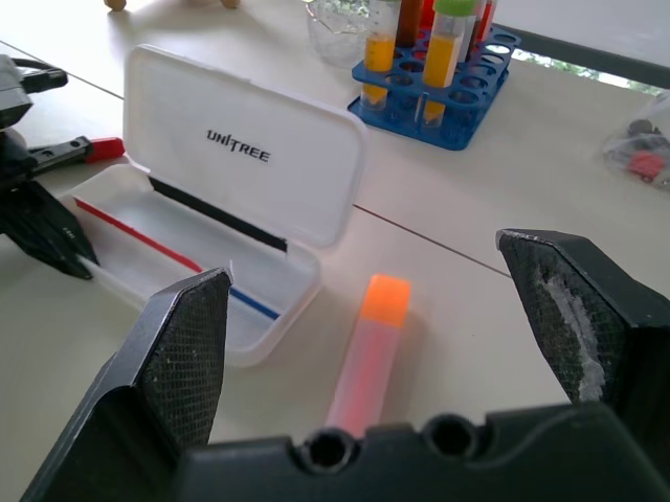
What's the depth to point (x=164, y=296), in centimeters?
approx. 7.9 centimeters

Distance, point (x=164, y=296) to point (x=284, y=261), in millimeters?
approx. 211 millimeters

